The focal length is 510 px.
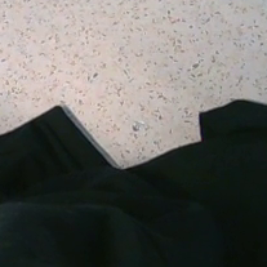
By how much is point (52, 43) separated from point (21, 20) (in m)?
0.05

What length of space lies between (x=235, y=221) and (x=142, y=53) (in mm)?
179

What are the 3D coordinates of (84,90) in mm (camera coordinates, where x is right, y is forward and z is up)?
(-44, 446, 37)

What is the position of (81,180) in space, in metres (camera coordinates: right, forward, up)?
(-0.039, 0.383, -0.035)

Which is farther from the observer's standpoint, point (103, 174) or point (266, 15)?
point (266, 15)

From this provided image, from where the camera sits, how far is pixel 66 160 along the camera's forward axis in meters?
0.41

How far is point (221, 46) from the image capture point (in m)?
0.44

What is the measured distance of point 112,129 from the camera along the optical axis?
42.7 cm

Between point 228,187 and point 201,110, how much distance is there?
0.303ft

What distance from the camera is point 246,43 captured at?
1.438ft

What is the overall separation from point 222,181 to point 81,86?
15.9 centimetres

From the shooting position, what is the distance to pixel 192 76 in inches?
17.09

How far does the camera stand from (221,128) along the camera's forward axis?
0.39m

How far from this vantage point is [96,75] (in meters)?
0.45

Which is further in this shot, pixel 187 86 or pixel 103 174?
pixel 187 86

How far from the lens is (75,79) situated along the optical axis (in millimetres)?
451

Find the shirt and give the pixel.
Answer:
(100, 239)
